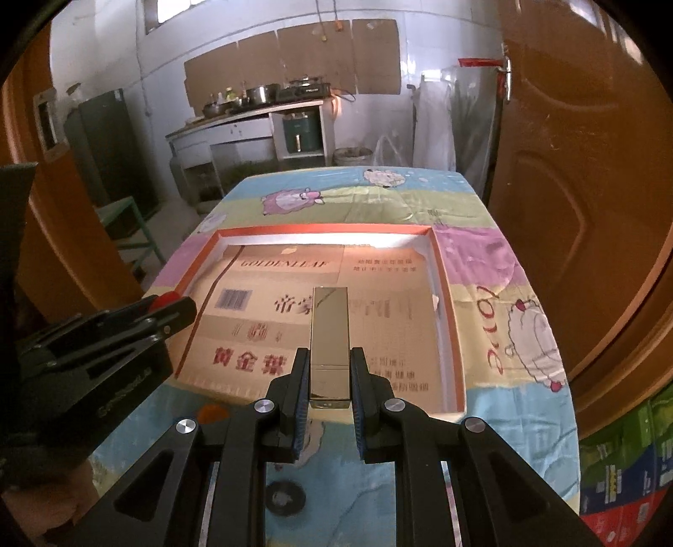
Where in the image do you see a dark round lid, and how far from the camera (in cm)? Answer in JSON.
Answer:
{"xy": [286, 499], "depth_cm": 13.4}

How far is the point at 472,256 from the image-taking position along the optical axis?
0.305 m

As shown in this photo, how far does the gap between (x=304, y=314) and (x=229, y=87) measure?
2260mm

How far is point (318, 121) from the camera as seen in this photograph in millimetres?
1427

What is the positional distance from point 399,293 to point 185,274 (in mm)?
254

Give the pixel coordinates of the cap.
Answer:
(166, 300)

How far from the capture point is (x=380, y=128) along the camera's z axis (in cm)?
168.5

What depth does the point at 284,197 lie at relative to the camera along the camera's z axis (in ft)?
1.547

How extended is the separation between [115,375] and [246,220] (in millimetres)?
396

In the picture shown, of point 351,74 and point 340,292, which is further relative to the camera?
point 351,74

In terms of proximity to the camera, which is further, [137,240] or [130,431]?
[137,240]

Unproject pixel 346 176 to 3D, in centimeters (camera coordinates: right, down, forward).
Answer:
(3.0, -23.4, 51.2)

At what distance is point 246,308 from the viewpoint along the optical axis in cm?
26.9

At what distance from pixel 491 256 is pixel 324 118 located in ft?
4.920

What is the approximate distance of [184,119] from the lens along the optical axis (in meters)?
1.732

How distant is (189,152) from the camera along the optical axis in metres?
1.529

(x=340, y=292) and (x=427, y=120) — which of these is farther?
(x=427, y=120)

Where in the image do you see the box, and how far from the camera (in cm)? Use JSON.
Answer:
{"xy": [446, 303], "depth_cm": 22.8}

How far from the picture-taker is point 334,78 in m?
1.465

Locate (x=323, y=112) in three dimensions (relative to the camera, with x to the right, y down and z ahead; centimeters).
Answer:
(-5.3, -106.0, 131.2)

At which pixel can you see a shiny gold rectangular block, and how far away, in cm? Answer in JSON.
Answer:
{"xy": [330, 333], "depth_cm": 11.9}
